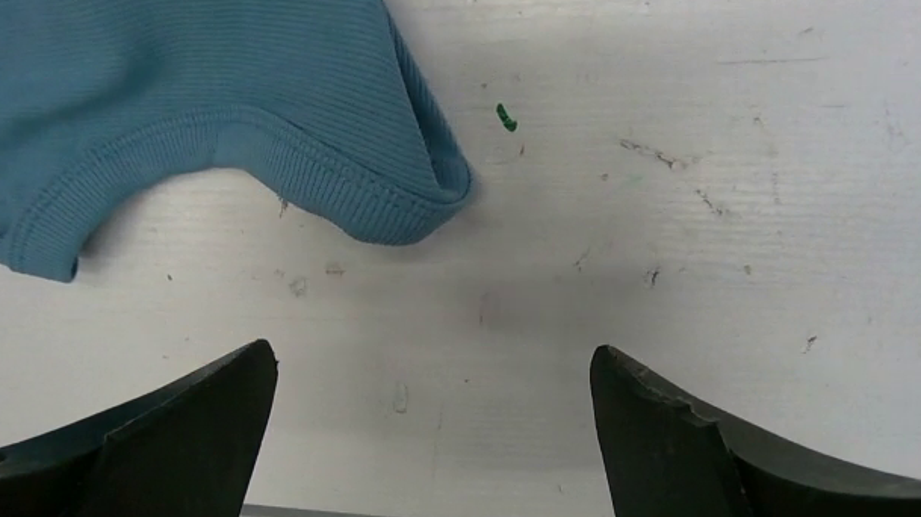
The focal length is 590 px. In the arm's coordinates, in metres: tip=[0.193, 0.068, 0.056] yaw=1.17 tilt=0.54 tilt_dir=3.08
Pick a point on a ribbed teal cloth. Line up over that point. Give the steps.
Ribbed teal cloth: at (144, 52)
Spot straight below the gripper: (463, 296)
Error right in the picture ≈ -0.094 m
Error up in the picture ≈ 0.072 m
Picture right, in the arm's axes = (cos(yaw), sin(yaw)) = (cos(1.17), sin(1.17)) = (0.390, 0.921)
Picture up, in the arm's axes = (-sin(yaw), cos(yaw)) = (-0.921, 0.390)
Move = error right × picture right + error up × picture up = -0.094 × (0.390, 0.921) + 0.072 × (-0.921, 0.390) = (-0.103, -0.058) m
Target = tip + move = (0.193, 0.068) + (-0.103, -0.058) = (0.090, 0.010) m
Distance to move = √((-0.103)² + (-0.058)²) = 0.118 m
Lined up to begin with (within 0.02 m)? 0.118 ≥ 0.02, so no
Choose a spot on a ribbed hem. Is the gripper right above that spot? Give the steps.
Ribbed hem: at (245, 138)
Spot straight below the gripper: (463, 296)
Error right in the picture ≈ -0.063 m
Error up in the picture ≈ 0.049 m
Picture right, in the arm's axes = (cos(yaw), sin(yaw)) = (cos(1.17), sin(1.17)) = (0.390, 0.921)
Picture up, in the arm's axes = (-sin(yaw), cos(yaw)) = (-0.921, 0.390)
Move = error right × picture right + error up × picture up = -0.063 × (0.390, 0.921) + 0.049 × (-0.921, 0.390) = (-0.070, -0.039) m
Target = tip + move = (0.193, 0.068) + (-0.070, -0.039) = (0.123, 0.029) m
Distance to move = √((-0.070)² + (-0.039)²) = 0.080 m
Lined up (within 0.02 m)? 0.080 ≥ 0.02, so no
